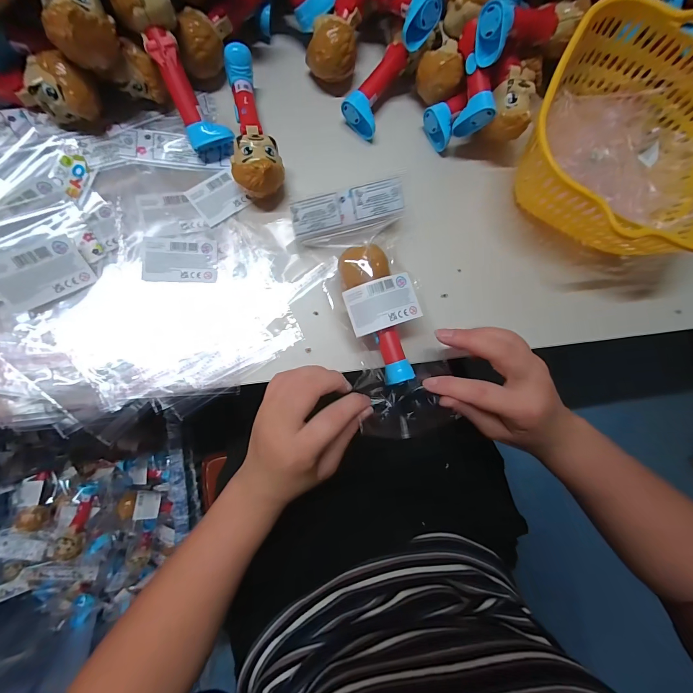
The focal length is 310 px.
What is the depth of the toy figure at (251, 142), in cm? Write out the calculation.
Edges: (226, 45), (270, 200)
True span ≈ 14.3 cm
Apparent span = √((270 - 226)² + (200 - 45)²) = 161 px
Depth = focal length · true span / apparent span = 310 · 14.3 / 161 = 27.5 cm
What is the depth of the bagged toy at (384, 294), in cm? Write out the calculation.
Edges: (342, 190), (406, 438)
True span ≈ 22.2 cm
Apparent span = √((406 - 342)² + (438 - 190)²) = 256 px
Depth = focal length · true span / apparent span = 310 · 22.2 / 256 = 26.9 cm
